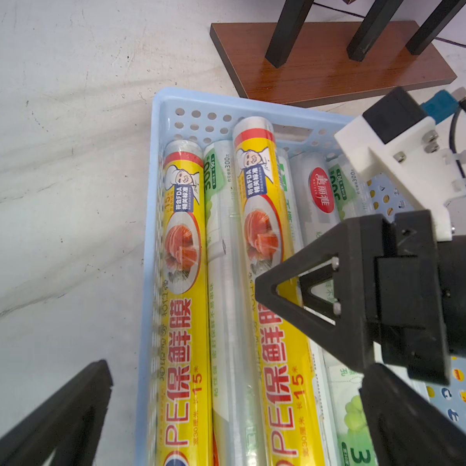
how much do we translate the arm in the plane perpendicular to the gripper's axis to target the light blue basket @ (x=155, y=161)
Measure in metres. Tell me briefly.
Go 0.065 m left and 0.041 m up.
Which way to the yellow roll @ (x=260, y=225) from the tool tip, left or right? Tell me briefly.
Easy: right.
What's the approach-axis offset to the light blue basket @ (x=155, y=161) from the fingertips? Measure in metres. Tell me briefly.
0.138 m.
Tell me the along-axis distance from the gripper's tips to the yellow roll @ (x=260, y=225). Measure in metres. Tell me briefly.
Approx. 0.126 m.
